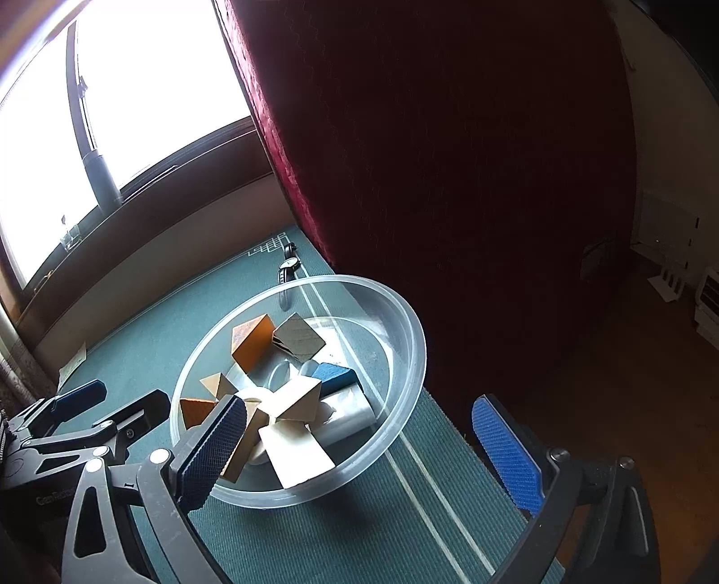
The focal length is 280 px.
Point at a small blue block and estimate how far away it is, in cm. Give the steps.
Location: (335, 376)
Opposite edges: (327, 363), (340, 390)
Span in pixels = sqrt((340 - 327)^2 + (390 - 363)^2) = 30 px
True span ≈ 2.1 cm
Depth = focal length * true span / span in pixels = 280 * 2.1 / 30 = 19.6 cm
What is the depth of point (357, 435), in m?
0.178
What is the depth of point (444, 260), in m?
0.455
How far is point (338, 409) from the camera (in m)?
0.174
